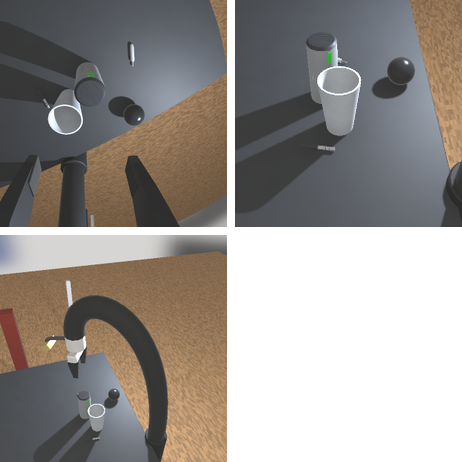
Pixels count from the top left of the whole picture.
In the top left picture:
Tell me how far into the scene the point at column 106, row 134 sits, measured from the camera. 47.8 cm
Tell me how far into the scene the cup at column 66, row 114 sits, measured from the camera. 37.5 cm
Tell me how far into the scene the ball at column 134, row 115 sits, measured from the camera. 39.9 cm
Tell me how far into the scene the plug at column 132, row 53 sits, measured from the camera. 36.6 cm
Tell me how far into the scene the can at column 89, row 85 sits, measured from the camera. 25.7 cm
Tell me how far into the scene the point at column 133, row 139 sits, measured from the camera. 164.4 cm
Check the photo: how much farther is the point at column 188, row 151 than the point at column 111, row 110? 149.0 cm
